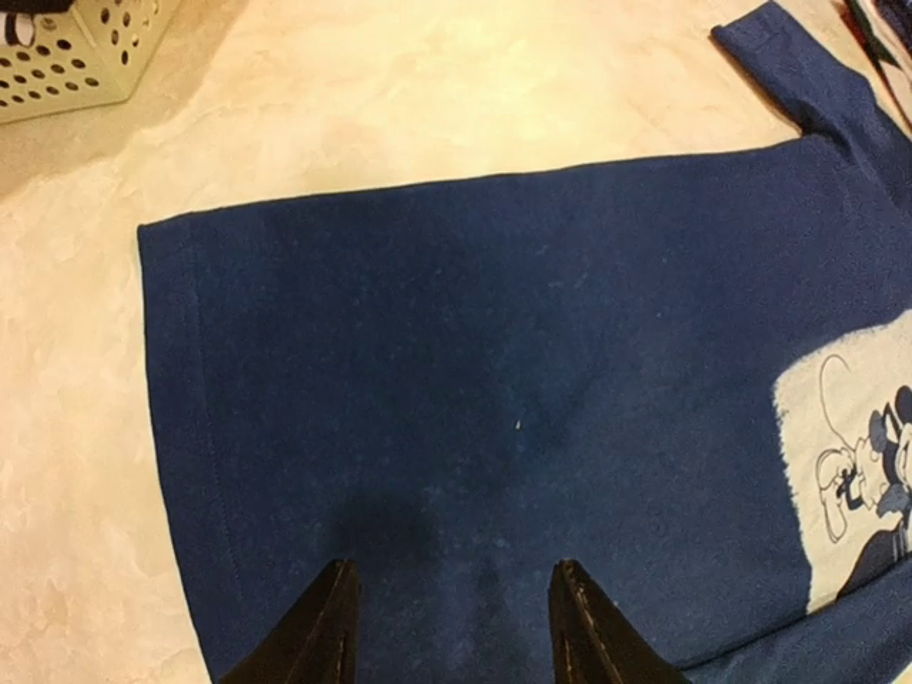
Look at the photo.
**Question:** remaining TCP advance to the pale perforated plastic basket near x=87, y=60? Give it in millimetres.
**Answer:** approx. 145 millimetres

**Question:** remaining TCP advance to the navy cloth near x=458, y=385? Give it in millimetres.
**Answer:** approx. 94 millimetres

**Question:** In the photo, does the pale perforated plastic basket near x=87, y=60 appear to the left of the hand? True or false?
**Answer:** true

